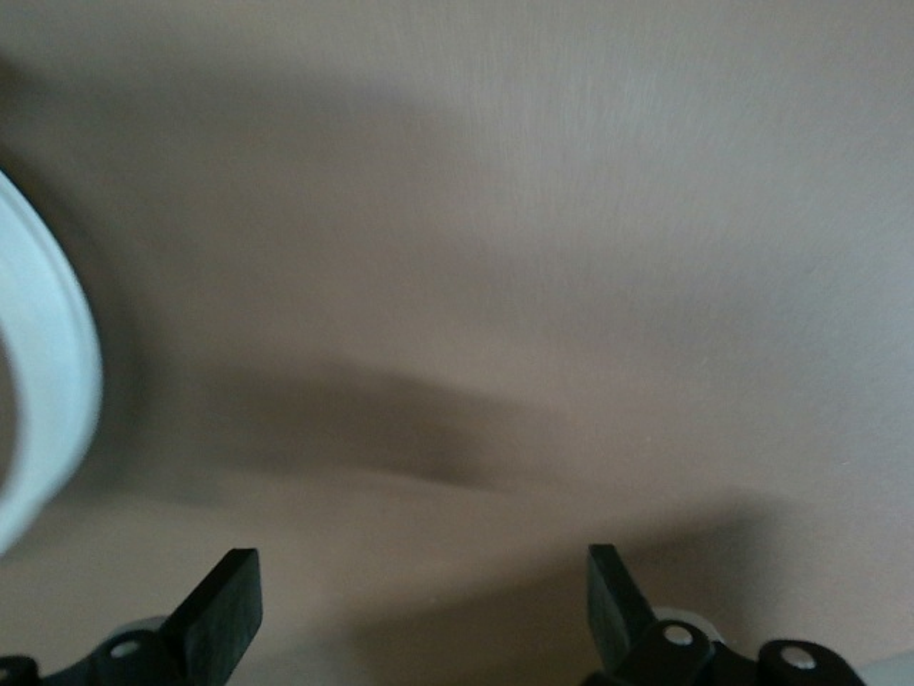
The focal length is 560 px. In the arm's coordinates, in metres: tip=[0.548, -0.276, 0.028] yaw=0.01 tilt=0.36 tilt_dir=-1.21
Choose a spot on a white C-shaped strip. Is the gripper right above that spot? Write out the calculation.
White C-shaped strip: at (49, 335)
Where the gripper would land: (418, 479)
Error right in the picture ≈ -0.096 m
Error up in the picture ≈ 0.070 m
Picture right, in the arm's axes = (cos(yaw), sin(yaw)) = (cos(0.01), sin(0.01)) = (1.000, 0.010)
Picture up, in the arm's axes = (-sin(yaw), cos(yaw)) = (-0.010, 1.000)
Move = error right × picture right + error up × picture up = -0.096 × (1.000, 0.010) + 0.070 × (-0.010, 1.000) = (-0.097, 0.069) m
Target = tip + move = (0.548, -0.276) + (-0.097, 0.069) = (0.451, -0.207) m
Length of the move = √((-0.097)² + 0.069²) = 0.119 m
Lined up (within 0.02 m)? 0.119 ≥ 0.02, so no
